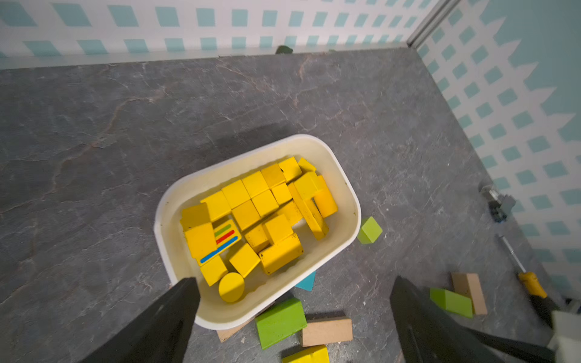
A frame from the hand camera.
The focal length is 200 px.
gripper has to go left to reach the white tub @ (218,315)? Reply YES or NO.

YES

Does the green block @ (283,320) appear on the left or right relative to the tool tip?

left

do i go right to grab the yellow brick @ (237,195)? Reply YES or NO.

NO

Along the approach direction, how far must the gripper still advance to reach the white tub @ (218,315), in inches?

~2.7 in

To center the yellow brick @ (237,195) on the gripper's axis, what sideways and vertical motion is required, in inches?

3.0 in left, 2.4 in down

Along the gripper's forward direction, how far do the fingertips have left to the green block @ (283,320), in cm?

~8.6 cm

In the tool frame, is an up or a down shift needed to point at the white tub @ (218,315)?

down

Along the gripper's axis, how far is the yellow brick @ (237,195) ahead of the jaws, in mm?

~176 mm

